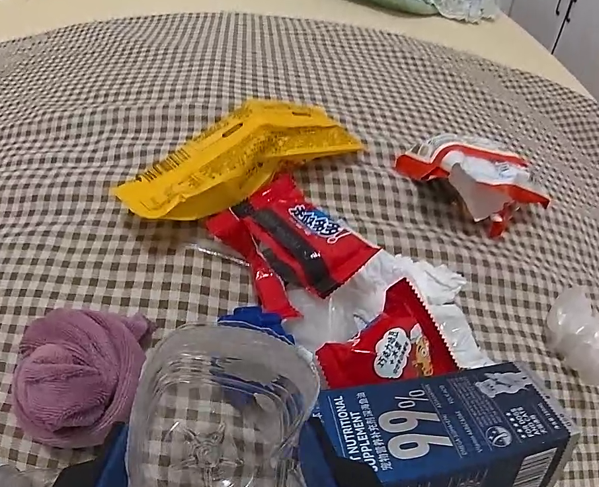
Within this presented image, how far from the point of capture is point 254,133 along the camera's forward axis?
305 mm

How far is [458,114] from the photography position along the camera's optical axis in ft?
1.580

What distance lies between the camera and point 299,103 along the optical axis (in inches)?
17.22

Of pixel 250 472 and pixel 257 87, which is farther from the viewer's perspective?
pixel 257 87

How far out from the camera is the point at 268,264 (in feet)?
0.797

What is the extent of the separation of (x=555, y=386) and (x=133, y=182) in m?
0.361

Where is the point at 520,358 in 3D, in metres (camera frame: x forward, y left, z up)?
(0.270, -0.173, -0.076)

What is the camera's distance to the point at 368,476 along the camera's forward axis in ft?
0.275

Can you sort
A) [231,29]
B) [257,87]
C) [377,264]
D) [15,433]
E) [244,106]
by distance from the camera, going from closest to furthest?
[15,433], [377,264], [244,106], [257,87], [231,29]

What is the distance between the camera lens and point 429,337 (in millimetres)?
239

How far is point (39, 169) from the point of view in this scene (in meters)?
0.321

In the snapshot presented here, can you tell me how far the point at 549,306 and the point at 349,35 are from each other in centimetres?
48.4

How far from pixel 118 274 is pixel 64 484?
8.10 inches

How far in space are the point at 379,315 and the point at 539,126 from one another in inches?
18.88

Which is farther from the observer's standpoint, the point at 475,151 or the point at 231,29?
the point at 231,29

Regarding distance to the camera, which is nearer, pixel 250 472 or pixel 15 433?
pixel 250 472

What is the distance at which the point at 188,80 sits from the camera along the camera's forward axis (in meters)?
0.441

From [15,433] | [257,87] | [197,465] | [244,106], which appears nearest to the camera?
[197,465]

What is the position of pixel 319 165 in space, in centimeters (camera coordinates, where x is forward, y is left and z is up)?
(35.7, -1.8, 6.9)

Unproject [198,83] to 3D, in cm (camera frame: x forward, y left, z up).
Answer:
(43.8, 10.7, 18.9)

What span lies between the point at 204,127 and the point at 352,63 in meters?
0.263

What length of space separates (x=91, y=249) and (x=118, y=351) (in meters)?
0.117

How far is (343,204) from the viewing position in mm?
333
